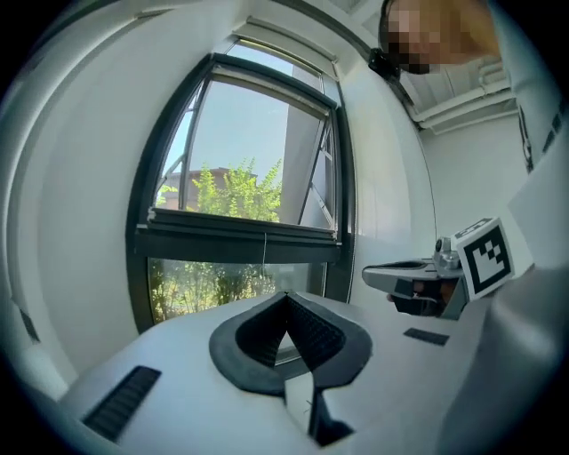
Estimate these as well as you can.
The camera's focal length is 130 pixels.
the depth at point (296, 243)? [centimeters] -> approx. 46.8 centimeters
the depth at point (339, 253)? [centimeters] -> approx. 56.6 centimeters
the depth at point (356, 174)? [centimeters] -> approx. 56.1 centimeters
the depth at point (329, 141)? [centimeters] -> approx. 63.6 centimeters
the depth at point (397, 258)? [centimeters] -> approx. 37.5 centimeters
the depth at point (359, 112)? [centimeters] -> approx. 52.1 centimeters
